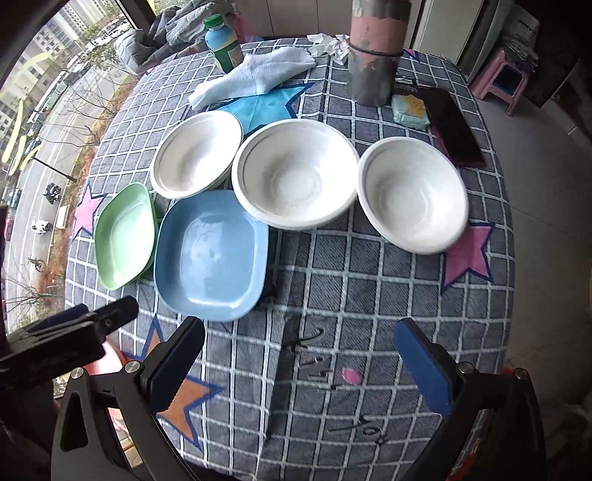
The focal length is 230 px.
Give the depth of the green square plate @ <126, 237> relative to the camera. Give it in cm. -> 27.2
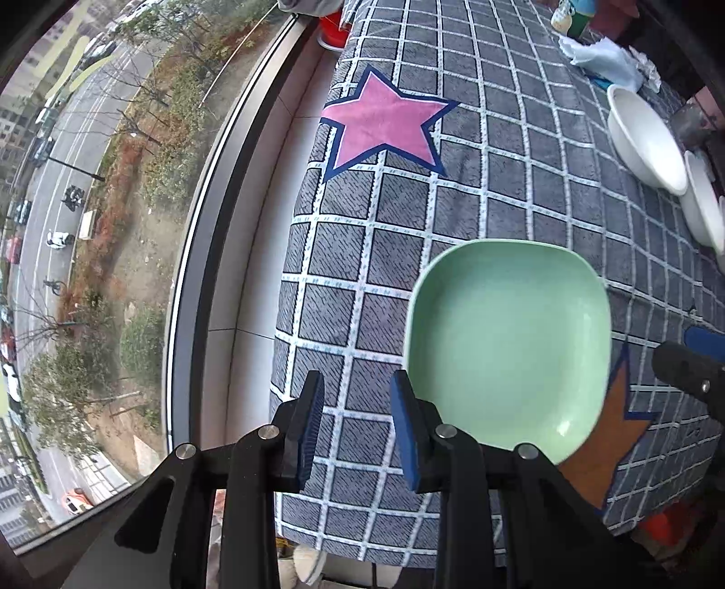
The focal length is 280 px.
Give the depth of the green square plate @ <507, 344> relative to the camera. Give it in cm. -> 14.9
